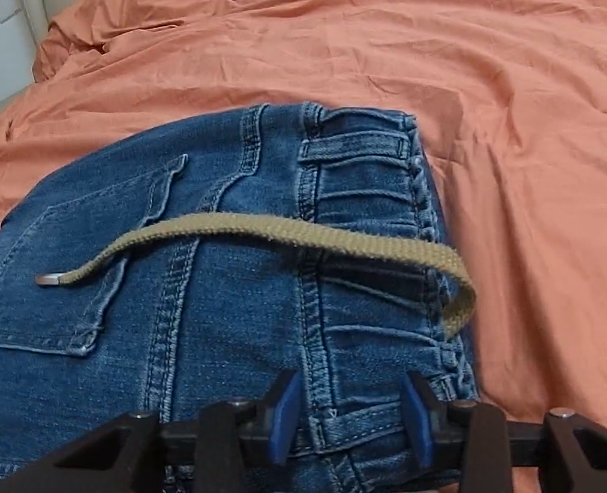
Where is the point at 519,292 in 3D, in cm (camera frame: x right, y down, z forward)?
(8.9, 1.8, 17.0)

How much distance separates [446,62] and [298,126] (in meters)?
0.206

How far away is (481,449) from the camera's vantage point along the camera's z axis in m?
0.070

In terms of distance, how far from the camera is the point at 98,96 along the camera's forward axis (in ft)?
1.759

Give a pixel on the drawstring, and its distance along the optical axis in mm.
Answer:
(300, 233), 156 mm

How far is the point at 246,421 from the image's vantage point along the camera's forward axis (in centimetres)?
9.2

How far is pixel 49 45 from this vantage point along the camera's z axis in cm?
93.5

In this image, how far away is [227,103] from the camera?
1.290 ft

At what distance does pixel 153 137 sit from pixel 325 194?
0.136m

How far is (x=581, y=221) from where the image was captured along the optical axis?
0.189 meters

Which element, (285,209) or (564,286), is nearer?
(564,286)

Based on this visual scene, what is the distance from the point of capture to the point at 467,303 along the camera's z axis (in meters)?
0.141

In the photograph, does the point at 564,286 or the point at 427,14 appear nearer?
the point at 564,286

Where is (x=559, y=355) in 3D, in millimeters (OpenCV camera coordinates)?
(91, 38, 138)

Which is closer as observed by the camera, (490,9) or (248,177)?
(248,177)

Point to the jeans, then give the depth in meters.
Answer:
(151, 306), 0.167 meters

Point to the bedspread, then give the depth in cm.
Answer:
(601, 173), 21.5 cm

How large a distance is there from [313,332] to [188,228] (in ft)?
0.237

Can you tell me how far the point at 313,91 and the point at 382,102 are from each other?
0.065m

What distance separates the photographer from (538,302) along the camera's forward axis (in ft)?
0.517
